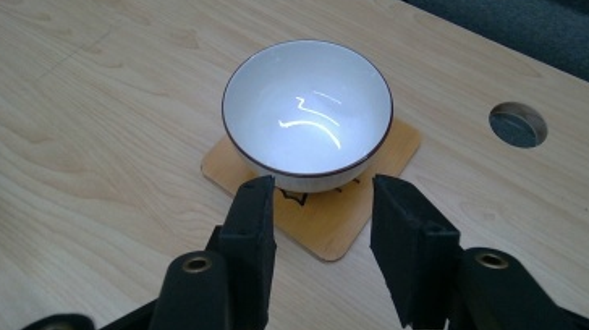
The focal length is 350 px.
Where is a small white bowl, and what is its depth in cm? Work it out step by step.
Pixel: (306, 101)
Opposite edges: (238, 68), (372, 154)
Size in pixels = √((372 - 238)² + (154 - 68)²) = 159 px
Physical size ≈ 11.1 cm
Distance from the camera = focal length · physical size / size in pixels = 350 · 11.1 / 159 = 24.4 cm
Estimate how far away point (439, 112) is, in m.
0.315
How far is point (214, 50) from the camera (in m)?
0.354
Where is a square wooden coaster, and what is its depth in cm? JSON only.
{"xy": [322, 224], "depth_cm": 26.7}
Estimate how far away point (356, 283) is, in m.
0.252
